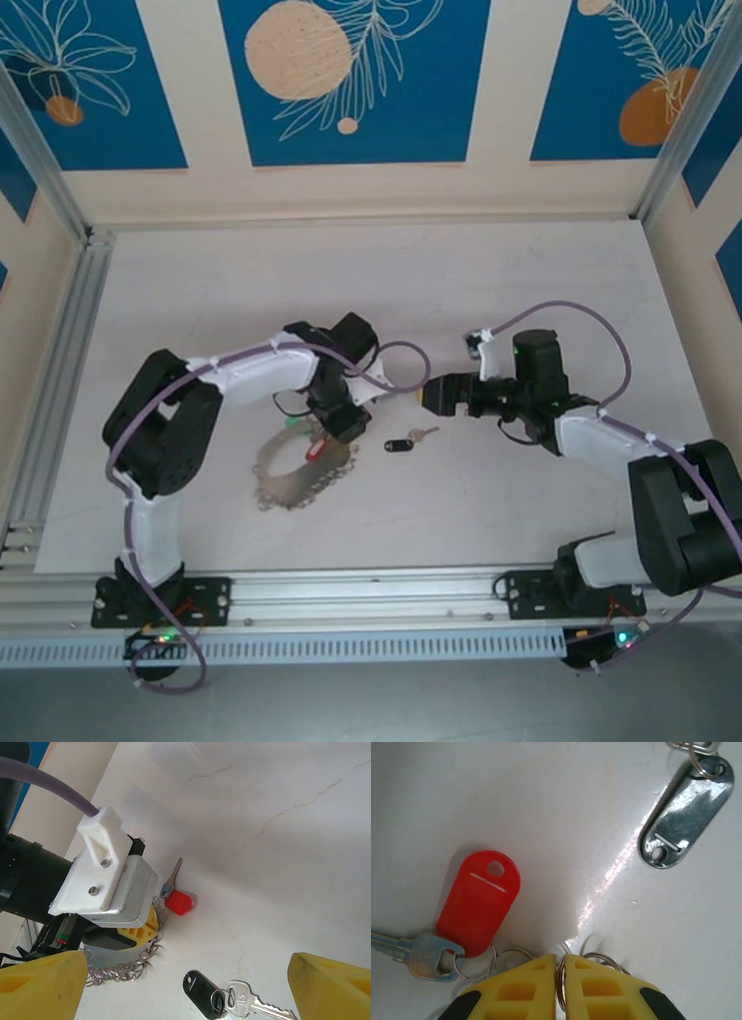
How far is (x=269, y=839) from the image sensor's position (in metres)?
0.199

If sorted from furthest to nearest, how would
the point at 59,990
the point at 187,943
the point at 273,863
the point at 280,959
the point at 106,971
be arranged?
1. the point at 106,971
2. the point at 187,943
3. the point at 273,863
4. the point at 280,959
5. the point at 59,990

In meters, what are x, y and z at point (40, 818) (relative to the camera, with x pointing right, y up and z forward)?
(-0.409, 0.179, 0.643)

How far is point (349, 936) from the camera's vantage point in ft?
0.457

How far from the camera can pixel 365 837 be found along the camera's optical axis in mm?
150

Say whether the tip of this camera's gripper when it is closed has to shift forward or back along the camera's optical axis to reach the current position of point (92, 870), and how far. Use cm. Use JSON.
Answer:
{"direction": "forward", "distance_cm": 5.1}

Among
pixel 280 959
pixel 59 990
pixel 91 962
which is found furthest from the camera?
pixel 91 962

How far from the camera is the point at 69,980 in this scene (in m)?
0.083

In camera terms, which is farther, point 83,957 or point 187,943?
point 187,943

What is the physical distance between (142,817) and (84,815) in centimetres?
25.1

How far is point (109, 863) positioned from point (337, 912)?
150 millimetres

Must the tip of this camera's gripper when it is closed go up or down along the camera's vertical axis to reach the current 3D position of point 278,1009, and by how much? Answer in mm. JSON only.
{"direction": "down", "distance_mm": 53}

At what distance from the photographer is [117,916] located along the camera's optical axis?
5.10 inches

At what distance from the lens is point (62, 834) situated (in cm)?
69.0

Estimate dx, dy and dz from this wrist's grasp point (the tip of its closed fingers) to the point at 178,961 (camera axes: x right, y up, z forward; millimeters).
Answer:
(-7, -46, 131)

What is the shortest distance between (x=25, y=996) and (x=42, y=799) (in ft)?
2.370

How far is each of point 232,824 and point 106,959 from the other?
9.40 inches

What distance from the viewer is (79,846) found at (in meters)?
0.562

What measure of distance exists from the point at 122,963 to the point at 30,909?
14.5 centimetres

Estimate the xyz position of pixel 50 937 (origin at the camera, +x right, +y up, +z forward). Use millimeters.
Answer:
(-95, -41, 161)

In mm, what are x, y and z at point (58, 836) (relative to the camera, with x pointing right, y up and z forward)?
(-382, 134, 685)

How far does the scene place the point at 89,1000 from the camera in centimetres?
31.2

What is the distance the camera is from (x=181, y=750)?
357 millimetres

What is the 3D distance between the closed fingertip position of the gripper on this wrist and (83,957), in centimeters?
4.3

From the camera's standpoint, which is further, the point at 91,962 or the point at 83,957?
the point at 91,962

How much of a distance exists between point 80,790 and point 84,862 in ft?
2.105
